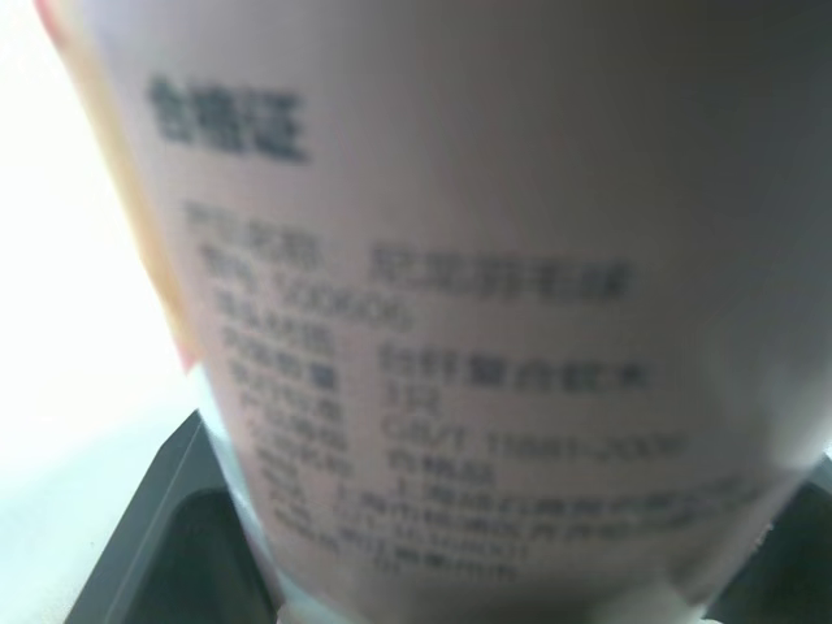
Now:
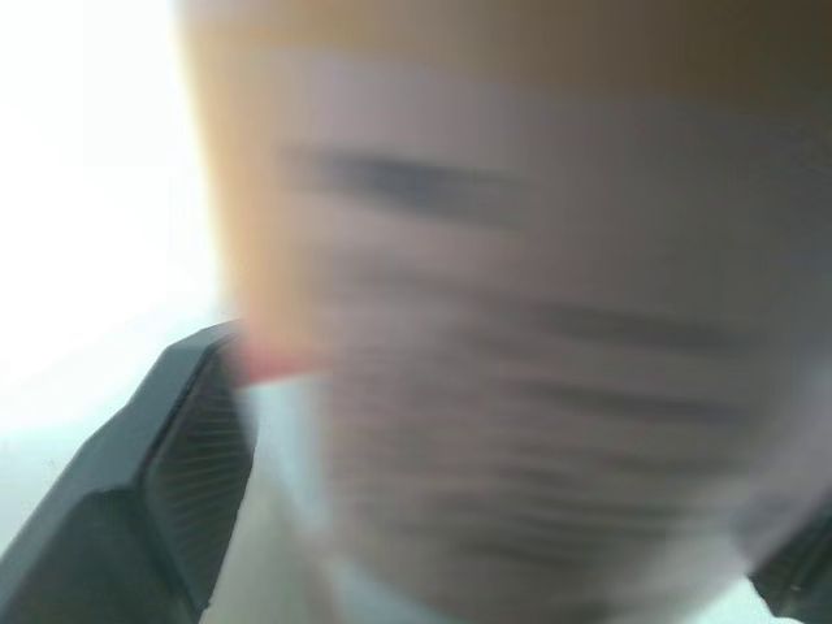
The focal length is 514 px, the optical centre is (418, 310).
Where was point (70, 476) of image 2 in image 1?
on the gripper
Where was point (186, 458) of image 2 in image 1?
on the gripper
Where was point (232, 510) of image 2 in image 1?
on the gripper
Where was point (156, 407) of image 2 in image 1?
on the gripper
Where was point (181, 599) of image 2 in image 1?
on the gripper
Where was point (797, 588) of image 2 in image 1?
on the gripper
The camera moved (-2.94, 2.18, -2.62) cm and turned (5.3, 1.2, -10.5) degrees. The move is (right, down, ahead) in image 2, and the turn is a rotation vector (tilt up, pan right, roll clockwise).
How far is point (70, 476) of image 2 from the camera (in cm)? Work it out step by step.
Match in image 1: it moves with the camera, so can't triangulate
Depth ~ 5.5 cm
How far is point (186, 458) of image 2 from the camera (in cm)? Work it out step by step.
Match in image 1: it moves with the camera, so can't triangulate
Depth ~ 6.2 cm
